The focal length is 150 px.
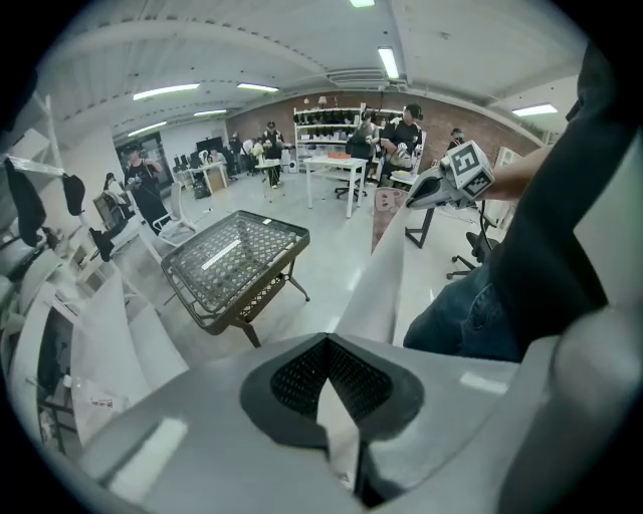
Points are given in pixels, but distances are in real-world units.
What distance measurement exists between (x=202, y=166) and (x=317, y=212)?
358.3 cm

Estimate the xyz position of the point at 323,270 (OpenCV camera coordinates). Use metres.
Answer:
(-0.010, 0.120, 1.436)

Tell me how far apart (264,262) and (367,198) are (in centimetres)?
263.5

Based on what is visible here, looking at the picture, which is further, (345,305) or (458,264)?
(458,264)

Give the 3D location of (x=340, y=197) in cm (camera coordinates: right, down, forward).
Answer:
(30.0, -114.2, 272.2)

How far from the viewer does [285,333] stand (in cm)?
100.5

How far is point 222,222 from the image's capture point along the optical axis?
858mm

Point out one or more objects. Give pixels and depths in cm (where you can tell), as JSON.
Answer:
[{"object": "cloth", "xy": [380, 276]}, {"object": "table", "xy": [236, 263], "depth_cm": 59.9}]

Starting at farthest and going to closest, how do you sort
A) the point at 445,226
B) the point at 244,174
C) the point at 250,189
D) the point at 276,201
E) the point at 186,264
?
the point at 244,174 → the point at 250,189 → the point at 276,201 → the point at 445,226 → the point at 186,264

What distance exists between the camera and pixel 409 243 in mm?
1730

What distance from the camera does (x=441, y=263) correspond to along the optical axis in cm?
147.7

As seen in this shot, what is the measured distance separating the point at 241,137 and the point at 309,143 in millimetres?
2760

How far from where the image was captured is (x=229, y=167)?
12.887ft

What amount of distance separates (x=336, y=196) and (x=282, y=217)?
116.9 cm

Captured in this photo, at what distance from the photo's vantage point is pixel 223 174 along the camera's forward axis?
335.0cm

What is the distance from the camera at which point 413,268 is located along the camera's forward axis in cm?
143.5

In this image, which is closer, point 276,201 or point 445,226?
point 445,226

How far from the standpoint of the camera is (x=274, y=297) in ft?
4.010
